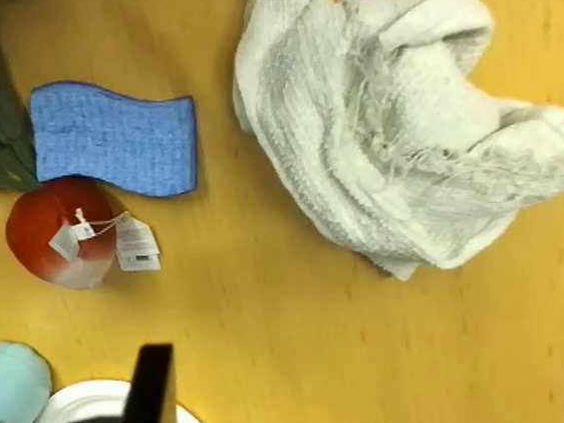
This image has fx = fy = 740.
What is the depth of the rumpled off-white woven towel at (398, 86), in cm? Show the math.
Actual span ≈ 14.9 cm
Opposite edges: (281, 183), (489, 13)
Span in pixels = √((489 - 281)² + (183 - 13)²) = 269 px
Distance from the camera = focal length × actual span / span in pixels = 740 × 14.9 / 269 = 41.0 cm
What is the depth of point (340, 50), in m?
0.41
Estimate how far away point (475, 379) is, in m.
0.56
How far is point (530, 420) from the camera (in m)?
0.57
